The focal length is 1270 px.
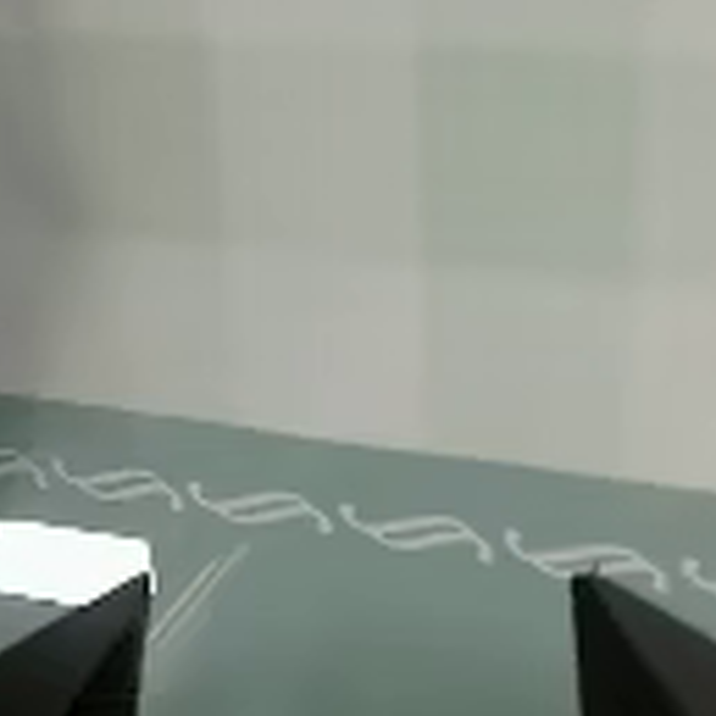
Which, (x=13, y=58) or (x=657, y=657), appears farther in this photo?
(x=13, y=58)

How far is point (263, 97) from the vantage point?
24.0cm

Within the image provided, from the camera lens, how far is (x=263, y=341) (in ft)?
0.862

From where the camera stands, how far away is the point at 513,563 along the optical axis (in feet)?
0.860

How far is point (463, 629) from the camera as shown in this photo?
273 mm

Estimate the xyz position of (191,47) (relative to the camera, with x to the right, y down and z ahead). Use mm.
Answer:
(-31, -59, 241)

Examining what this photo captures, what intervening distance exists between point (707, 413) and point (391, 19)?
92 millimetres

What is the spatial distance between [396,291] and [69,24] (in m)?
0.082

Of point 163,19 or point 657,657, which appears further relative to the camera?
point 163,19

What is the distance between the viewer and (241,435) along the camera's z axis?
275mm

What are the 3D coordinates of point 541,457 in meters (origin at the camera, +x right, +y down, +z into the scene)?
(0.036, 0.020, 0.251)

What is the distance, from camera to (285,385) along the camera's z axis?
10.45 inches

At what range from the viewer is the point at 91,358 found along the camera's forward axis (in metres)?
0.281

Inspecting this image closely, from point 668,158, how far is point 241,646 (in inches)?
6.03

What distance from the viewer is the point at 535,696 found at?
27.3 cm

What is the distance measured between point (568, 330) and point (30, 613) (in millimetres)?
162

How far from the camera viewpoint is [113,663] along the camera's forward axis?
0.170 m

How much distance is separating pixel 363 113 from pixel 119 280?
2.69 inches

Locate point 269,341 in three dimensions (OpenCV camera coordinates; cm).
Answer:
(-1.8, -0.3, 26.2)

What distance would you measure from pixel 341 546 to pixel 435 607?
0.079ft
